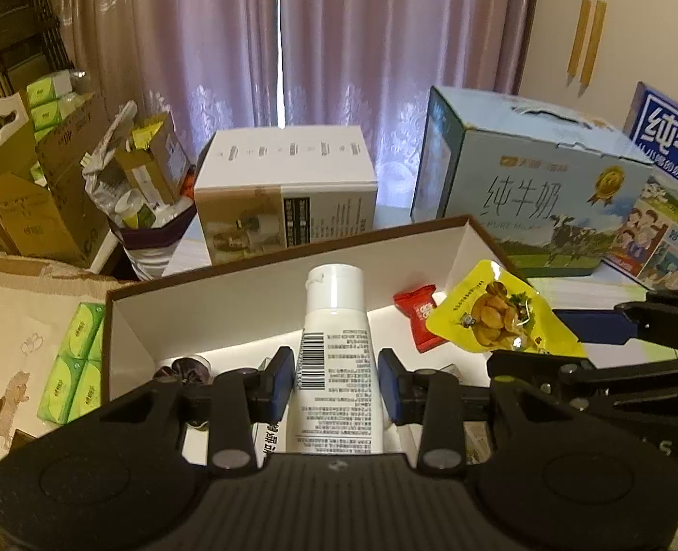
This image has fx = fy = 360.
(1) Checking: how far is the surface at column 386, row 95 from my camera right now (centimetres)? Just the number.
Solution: 117.3
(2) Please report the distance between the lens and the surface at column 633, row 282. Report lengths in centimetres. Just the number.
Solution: 44.7
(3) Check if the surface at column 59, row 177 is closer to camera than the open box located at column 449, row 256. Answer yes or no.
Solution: no
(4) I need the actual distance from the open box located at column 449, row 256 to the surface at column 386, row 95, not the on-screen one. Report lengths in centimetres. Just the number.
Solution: 101.1
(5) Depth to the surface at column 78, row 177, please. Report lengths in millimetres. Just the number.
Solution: 789
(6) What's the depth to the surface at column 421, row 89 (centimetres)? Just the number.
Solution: 114.5
